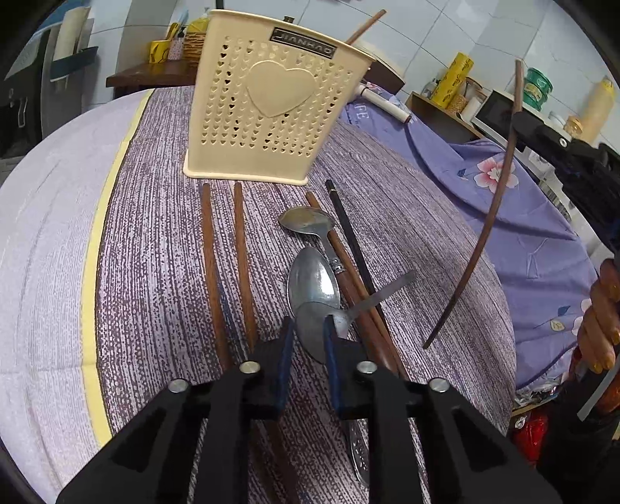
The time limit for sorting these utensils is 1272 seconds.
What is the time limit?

1272 seconds

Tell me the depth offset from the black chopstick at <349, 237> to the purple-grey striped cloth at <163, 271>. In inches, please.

-3.4 inches.

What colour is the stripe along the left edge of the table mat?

Yellow

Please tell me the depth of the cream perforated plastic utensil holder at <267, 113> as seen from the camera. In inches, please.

6.6 inches.

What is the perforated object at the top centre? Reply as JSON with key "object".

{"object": "utensil holder"}

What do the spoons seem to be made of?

They seem to be made of metal.

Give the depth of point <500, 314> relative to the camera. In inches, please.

10.0 inches.

